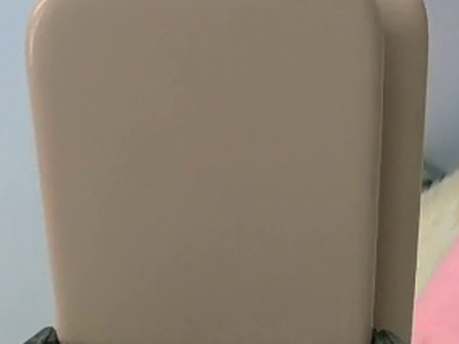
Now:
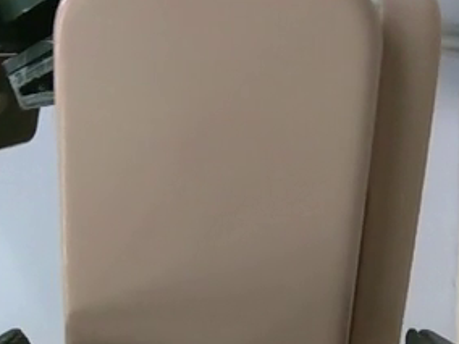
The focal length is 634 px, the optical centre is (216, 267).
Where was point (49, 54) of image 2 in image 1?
hidden
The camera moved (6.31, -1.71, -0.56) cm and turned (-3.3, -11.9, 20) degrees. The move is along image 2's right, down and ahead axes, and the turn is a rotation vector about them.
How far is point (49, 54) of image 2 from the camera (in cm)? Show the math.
In image 1: hidden, so can't triangulate
Depth ≈ 20.6 cm
